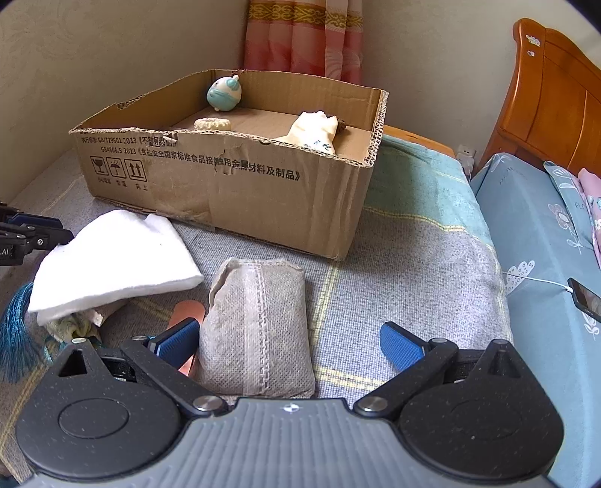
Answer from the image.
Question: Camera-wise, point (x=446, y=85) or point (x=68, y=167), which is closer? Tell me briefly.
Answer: Going with point (x=68, y=167).

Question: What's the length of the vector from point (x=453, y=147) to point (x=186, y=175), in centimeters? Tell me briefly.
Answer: Just about 123.1 centimetres.

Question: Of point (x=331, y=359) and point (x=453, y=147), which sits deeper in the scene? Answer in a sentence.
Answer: The farther one is point (x=453, y=147).

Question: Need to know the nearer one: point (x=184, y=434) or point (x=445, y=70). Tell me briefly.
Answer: Point (x=184, y=434), by the look of it.

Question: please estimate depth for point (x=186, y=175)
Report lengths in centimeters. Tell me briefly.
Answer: 17.0 centimetres.

